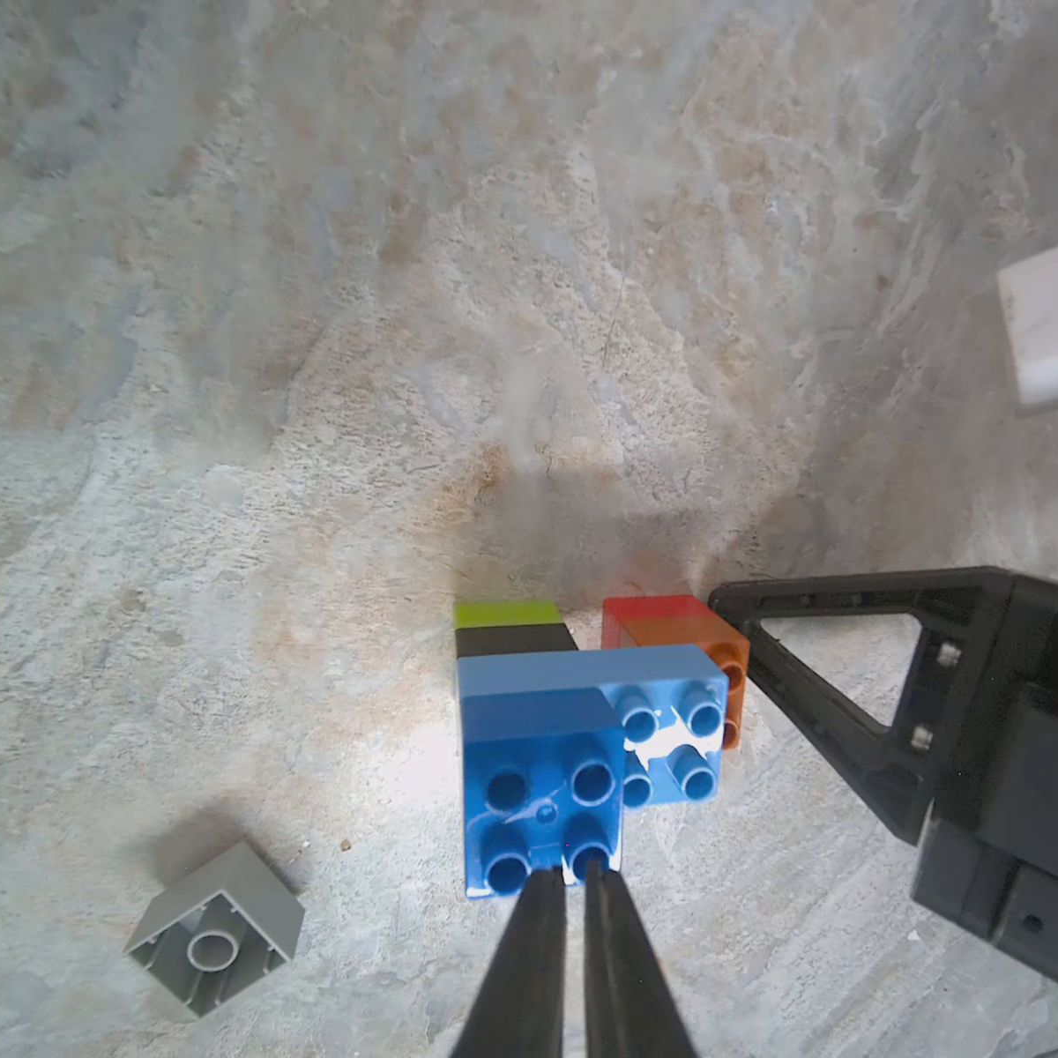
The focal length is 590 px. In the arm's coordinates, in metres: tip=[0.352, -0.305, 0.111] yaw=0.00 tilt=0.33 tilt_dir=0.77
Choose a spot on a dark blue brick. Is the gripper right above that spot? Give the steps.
Dark blue brick: pixel (542, 787)
Going straight down, the gripper lands at: (551, 808)
Offset right in the picture ≈ -0.002 m
Offset up in the picture ≈ 0.003 m
Picture right, in the arm's axes = (cos(yaw), sin(yaw)) = (cos(0.00), sin(0.00)) = (1.000, 0.000)
Picture up, in the arm's axes = (-sin(yaw), cos(yaw)) = (0.000, 1.000)
Move = offset right × picture right + offset up × picture up = -0.002 × (1.000, 0.000) + 0.003 × (0.000, 1.000) = (-0.002, 0.003) m
New position = tip + move = (0.352, -0.305) + (-0.002, 0.003) = (0.350, -0.302) m
Distance to move = √((-0.002)² + 0.003²) = 0.004 m
Lined up (within 0.02 m)? 0.004 < 0.02, so yes
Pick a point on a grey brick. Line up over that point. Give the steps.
Grey brick: pixel (219, 935)
Going straight down, the gripper lands at: (551, 808)
Offset right in the picture ≈ -0.084 m
Offset up in the picture ≈ -0.064 m
Picture right, in the arm's axes = (cos(yaw), sin(yaw)) = (cos(0.00), sin(0.00)) = (1.000, 0.000)
Picture up, in the arm's axes = (-sin(yaw), cos(yaw)) = (0.000, 1.000)
Move = offset right × picture right + offset up × picture up = -0.084 × (1.000, 0.000) + (-0.064) × (0.000, 1.000) = (-0.084, -0.064) m
New position = tip + move = (0.352, -0.305) + (-0.084, -0.064) = (0.268, -0.369) m
Distance to move = √((-0.084)² + (-0.064)²) = 0.106 m
Lined up before the move (within 0.02 m)? 0.106 ≥ 0.02, so no
